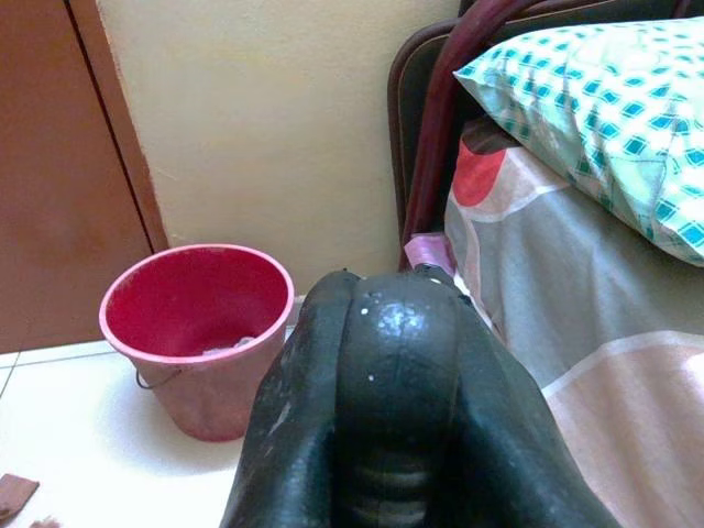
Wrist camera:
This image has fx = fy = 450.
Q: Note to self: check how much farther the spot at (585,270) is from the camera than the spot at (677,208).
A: ~10.0cm.
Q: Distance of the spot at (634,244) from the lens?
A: ~40.9cm.
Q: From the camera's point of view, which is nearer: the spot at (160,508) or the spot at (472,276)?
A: The spot at (472,276).
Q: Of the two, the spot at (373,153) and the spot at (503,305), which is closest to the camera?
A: The spot at (503,305).
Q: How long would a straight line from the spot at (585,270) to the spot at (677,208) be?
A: ~11.2cm.
